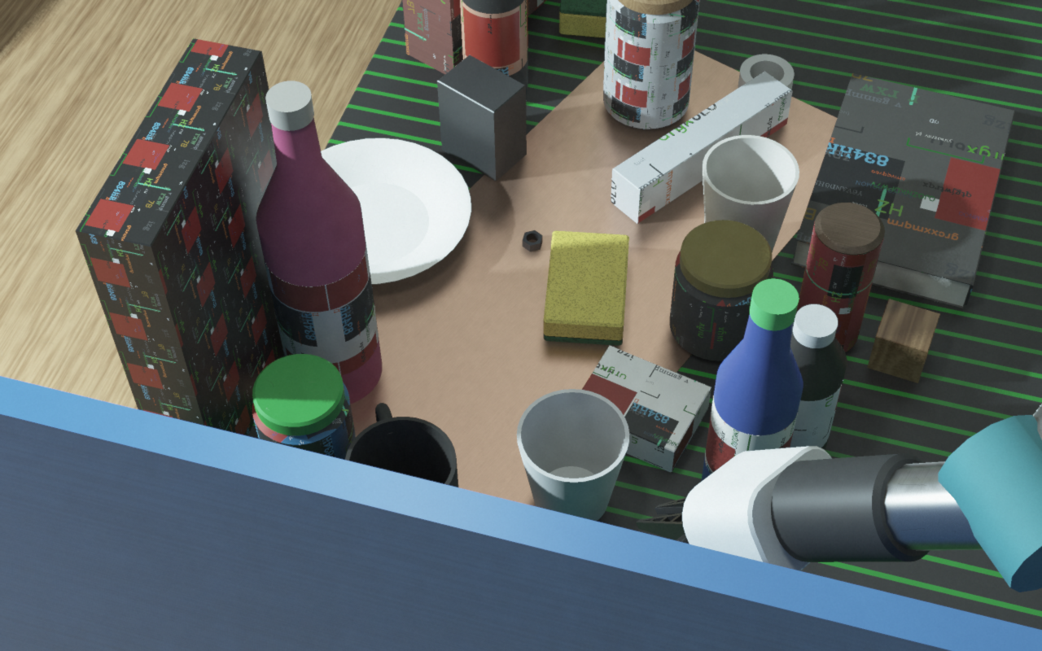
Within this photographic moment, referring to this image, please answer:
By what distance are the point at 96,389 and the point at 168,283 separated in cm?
113.7

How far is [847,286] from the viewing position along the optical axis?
1.192 metres

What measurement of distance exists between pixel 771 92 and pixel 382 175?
35.8 centimetres

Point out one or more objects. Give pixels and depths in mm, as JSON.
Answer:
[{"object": "nut", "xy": [532, 237], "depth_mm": 1345}, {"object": "block", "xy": [903, 340], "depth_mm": 1223}]

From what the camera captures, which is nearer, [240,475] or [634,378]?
[240,475]

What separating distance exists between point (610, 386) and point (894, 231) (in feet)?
0.957

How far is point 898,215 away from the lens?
4.329ft

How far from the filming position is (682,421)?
1.190 metres

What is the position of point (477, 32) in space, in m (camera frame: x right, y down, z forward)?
(-0.039, -0.261, 1.382)

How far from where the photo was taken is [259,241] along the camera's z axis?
3.796ft

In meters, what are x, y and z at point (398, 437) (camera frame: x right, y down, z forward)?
(-0.089, 0.082, 1.132)

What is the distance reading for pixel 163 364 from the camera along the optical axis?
1.075m

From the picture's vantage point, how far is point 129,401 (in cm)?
207.5

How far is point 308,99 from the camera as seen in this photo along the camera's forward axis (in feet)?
3.361

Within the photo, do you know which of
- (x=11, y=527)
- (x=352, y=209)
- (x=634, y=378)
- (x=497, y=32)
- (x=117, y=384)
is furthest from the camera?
(x=117, y=384)

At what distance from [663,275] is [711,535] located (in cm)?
46.6

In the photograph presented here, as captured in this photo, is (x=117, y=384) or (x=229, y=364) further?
(x=117, y=384)

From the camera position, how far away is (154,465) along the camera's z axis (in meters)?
0.723
